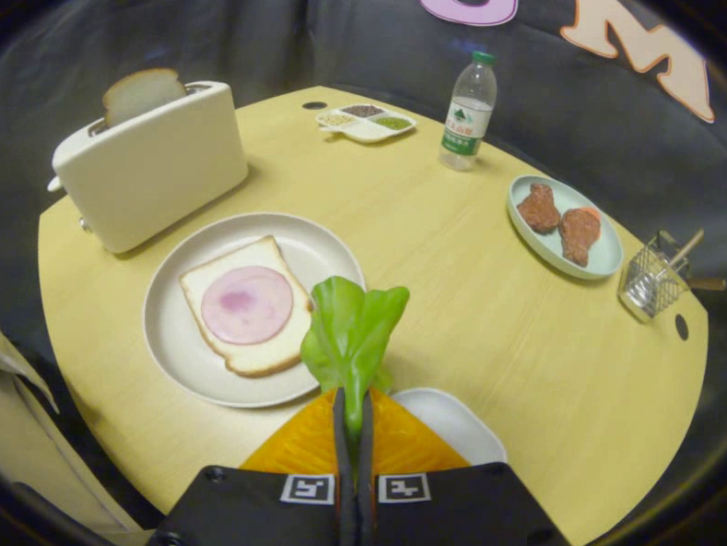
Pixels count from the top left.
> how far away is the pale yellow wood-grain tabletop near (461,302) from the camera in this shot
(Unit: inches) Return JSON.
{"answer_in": 11.8}
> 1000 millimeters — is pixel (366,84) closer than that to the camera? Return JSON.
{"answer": true}
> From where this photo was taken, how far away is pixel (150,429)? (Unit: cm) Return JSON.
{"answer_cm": 18.6}
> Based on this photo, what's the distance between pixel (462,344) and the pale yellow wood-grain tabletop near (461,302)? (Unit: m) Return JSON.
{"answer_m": 0.053}
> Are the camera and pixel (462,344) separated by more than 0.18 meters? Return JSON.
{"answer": true}
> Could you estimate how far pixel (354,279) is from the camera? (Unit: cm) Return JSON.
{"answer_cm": 27.0}
